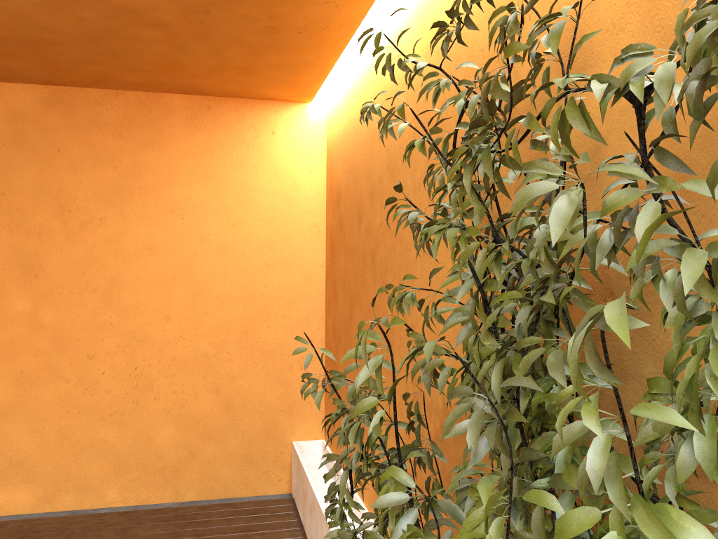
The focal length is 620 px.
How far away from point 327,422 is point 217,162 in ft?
10.3

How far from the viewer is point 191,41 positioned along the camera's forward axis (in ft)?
11.3

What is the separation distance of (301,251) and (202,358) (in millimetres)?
1085

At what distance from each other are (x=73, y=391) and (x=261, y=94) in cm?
252

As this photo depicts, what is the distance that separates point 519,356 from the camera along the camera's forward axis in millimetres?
1019

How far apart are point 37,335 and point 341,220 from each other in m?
2.28

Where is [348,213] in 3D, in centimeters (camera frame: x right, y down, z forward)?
(-7, -36, 400)

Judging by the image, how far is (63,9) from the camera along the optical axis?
3012 millimetres

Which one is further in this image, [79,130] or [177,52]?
[79,130]

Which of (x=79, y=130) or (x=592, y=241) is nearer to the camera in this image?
(x=592, y=241)

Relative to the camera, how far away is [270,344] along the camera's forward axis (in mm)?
4730

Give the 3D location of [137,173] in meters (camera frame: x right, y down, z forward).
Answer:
(-1.60, -0.69, 4.49)

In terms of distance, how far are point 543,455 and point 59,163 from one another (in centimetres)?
427

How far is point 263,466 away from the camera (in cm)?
474

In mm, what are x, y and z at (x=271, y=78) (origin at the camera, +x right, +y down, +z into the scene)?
(-582, -1268, 4142)

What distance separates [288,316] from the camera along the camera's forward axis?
476cm

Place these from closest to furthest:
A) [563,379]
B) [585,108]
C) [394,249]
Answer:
[563,379], [585,108], [394,249]

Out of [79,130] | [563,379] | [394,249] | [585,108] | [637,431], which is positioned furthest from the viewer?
[79,130]

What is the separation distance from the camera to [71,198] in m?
4.39

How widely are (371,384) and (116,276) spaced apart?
143 inches

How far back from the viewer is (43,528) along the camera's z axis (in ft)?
13.4

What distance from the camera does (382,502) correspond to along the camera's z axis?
115 centimetres

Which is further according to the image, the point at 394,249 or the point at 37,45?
the point at 37,45
